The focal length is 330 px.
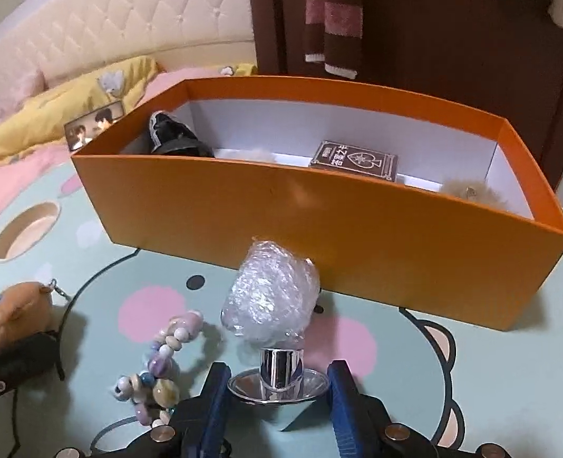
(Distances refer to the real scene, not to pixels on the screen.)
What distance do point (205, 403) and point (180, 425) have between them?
12 millimetres

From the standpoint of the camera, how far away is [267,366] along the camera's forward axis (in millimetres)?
108

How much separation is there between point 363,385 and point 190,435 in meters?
0.08

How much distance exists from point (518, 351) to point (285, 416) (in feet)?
0.39

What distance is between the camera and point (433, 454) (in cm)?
5.8

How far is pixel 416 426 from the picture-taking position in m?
0.10

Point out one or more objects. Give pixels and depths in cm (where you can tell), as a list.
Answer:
- orange box (331, 225): 12.6 cm
- pastel bead bracelet (161, 369)
- fur ball (474, 193): 16.6 cm
- card deck (355, 162): 20.7 cm

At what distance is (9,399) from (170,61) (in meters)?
0.93

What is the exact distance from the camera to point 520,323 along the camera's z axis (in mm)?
133

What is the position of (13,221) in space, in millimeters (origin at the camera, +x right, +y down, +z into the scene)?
(-260, -22, 239)

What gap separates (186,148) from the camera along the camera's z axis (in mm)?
170

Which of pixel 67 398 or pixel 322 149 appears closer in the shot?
pixel 67 398

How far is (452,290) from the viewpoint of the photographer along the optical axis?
0.415ft

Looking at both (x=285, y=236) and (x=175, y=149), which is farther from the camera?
(x=175, y=149)

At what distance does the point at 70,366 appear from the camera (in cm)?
12.6

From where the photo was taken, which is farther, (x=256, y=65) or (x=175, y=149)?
(x=256, y=65)

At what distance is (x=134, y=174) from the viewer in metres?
0.14

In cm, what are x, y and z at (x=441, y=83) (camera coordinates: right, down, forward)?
(35.6, -34.7, 62.5)
